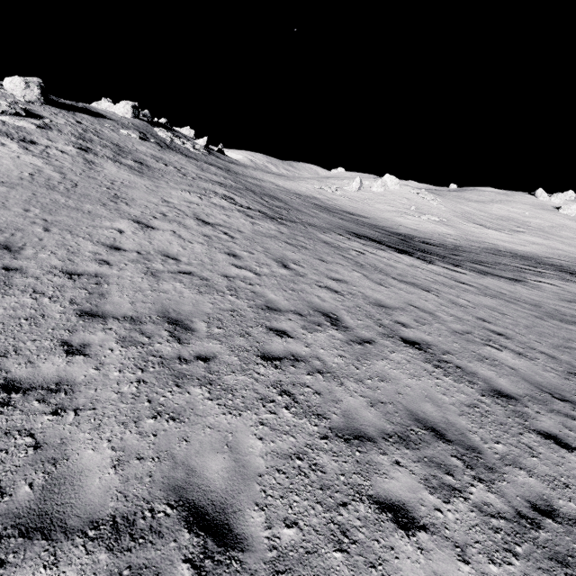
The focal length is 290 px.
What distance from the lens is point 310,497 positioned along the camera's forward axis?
369cm

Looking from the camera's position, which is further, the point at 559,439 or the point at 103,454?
the point at 559,439

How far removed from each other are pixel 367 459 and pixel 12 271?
355 inches

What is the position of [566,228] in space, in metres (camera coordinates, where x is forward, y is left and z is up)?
(54.44, -52.65, 11.31)

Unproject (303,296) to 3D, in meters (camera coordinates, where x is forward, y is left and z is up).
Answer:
(9.20, -0.50, -0.27)

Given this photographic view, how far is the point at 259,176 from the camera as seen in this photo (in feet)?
150

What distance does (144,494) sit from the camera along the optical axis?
11.0ft

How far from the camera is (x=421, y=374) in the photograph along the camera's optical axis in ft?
21.7

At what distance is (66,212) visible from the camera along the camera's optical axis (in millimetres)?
11477

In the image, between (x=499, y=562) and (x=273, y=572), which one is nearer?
(x=273, y=572)

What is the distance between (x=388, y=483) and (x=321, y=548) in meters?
1.34

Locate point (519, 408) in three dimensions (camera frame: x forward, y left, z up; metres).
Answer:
(6.19, -4.98, -2.58)

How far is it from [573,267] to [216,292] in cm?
3712

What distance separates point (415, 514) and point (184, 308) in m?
5.96

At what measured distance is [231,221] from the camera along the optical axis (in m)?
15.8

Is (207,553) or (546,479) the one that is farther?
(546,479)

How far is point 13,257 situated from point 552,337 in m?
17.3

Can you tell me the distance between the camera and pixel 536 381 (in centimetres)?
734

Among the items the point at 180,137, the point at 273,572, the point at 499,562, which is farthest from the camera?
the point at 180,137

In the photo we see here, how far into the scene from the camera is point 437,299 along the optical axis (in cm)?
1174

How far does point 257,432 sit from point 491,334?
8909 millimetres

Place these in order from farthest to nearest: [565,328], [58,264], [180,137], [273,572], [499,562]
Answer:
[180,137] → [565,328] → [58,264] → [499,562] → [273,572]

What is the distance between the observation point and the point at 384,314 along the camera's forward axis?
924 centimetres
